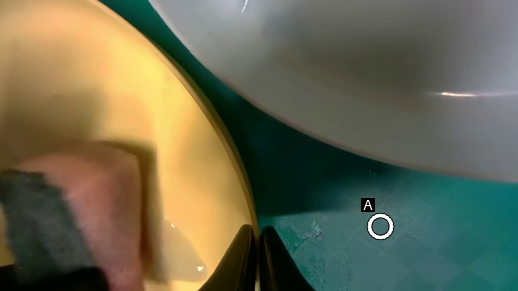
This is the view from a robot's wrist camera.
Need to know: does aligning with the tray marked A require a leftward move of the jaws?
No
